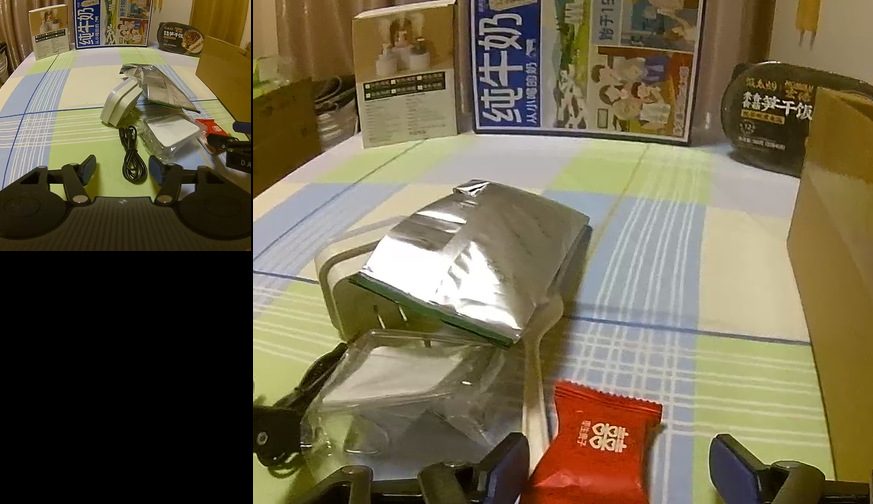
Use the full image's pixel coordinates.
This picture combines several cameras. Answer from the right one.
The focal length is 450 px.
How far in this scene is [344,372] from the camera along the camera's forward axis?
0.17 m

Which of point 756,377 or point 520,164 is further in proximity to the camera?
point 520,164

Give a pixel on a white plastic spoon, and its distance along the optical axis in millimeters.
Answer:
(537, 375), 198 millimeters

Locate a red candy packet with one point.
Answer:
(599, 458)

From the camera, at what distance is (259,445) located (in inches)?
5.61

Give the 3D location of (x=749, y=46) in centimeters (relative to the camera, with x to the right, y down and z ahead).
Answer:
(52.6, -64.1, 120.4)

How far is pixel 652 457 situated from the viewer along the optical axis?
0.17 metres

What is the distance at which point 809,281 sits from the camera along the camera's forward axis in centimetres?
24.6

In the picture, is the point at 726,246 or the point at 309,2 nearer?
the point at 726,246

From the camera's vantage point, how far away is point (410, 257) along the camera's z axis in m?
0.20

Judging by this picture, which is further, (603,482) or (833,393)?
(833,393)

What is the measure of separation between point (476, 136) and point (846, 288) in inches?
19.09

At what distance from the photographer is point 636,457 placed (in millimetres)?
150

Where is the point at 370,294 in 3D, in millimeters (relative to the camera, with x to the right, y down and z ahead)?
(-100, 18, 223)

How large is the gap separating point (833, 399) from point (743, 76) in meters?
0.40

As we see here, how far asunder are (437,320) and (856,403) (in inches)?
6.79

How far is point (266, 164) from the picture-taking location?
100.1cm

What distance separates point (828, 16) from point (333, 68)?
1636 millimetres

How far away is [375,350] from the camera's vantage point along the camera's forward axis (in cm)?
19.0
